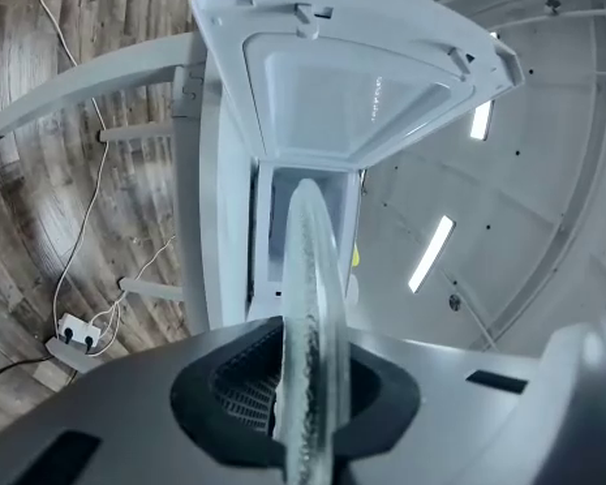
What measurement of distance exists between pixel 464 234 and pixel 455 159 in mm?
1297

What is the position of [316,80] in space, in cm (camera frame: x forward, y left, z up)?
(14.1, -1.4, 14.4)

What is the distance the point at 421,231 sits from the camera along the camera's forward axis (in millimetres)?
3634

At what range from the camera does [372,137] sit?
0.854 ft

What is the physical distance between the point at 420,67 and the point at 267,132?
21.0cm

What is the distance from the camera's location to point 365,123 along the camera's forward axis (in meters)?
0.22

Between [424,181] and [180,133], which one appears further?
[424,181]

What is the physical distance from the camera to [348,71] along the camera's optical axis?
12.4 cm

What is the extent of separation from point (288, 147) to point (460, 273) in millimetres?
3550

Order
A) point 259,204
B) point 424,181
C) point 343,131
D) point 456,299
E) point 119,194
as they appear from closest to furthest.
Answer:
point 343,131
point 259,204
point 119,194
point 456,299
point 424,181

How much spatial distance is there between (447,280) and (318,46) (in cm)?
367.9

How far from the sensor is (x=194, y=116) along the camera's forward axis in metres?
0.18

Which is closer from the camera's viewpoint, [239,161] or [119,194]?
[239,161]

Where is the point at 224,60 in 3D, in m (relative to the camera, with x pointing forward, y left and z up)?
(0.108, 0.060, 0.141)

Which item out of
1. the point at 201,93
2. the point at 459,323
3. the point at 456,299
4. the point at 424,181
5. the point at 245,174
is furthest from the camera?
the point at 424,181

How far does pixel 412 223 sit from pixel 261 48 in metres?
4.47

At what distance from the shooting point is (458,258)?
2.79m

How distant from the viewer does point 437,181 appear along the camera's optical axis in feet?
10.66

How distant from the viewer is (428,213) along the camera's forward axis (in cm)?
348.6

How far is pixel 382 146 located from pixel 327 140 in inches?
3.43

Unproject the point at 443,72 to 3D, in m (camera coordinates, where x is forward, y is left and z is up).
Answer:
(0.101, -0.113, 0.127)

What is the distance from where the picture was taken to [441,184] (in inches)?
124.39

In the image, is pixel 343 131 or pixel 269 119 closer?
pixel 269 119
